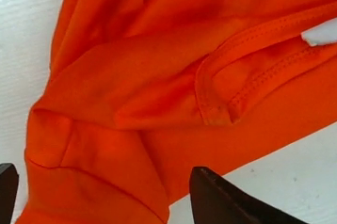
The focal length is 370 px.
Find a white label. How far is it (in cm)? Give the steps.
Position in the image: (329, 29)
Endpoints: (325, 22), (334, 42)
Apparent span = √((334 - 325)² + (42 - 22)²) = 22 px
True span ≈ 1.3 cm
Depth = focal length · true span / apparent span = 370 · 1.3 / 22 = 21.9 cm
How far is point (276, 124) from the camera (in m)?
0.250
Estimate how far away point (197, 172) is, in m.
0.138
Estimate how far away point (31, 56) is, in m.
0.259
